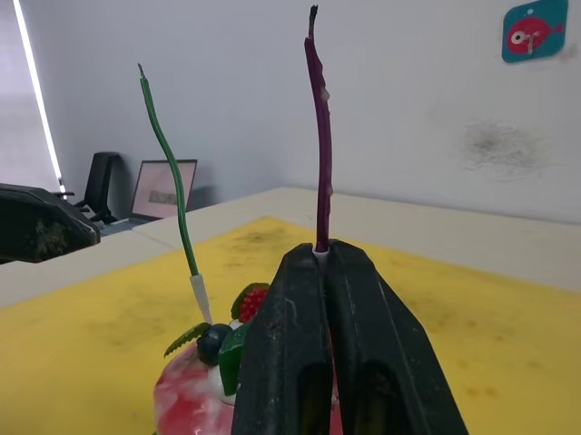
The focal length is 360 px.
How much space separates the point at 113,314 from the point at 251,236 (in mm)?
242

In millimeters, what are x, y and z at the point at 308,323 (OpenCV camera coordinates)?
(3, 19, 64)

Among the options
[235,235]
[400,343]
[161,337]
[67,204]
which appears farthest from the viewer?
[235,235]

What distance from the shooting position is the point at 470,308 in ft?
0.992

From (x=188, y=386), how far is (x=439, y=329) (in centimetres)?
21.3

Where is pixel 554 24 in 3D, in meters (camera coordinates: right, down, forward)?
(0.369, -0.278, 0.480)

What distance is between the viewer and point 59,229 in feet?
0.402

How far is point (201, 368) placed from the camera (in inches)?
5.22

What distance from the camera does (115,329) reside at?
0.294m

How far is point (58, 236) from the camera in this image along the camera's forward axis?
0.123 metres

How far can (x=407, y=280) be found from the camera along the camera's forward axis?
35.9 cm

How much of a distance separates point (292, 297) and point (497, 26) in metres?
0.649

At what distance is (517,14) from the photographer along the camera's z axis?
506 mm

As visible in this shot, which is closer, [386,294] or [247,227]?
[386,294]

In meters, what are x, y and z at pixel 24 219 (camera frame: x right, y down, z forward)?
(-0.093, -0.001, 0.121)

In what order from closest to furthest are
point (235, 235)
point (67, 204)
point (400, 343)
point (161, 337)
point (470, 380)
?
point (400, 343), point (67, 204), point (470, 380), point (161, 337), point (235, 235)

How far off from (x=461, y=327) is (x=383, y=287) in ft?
0.795

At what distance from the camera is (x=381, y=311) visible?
0.222 ft

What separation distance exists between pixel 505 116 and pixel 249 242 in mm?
454

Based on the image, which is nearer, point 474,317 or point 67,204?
point 67,204

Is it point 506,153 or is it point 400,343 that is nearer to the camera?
point 400,343

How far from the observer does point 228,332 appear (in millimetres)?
132

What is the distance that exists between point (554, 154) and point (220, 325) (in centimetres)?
59.0
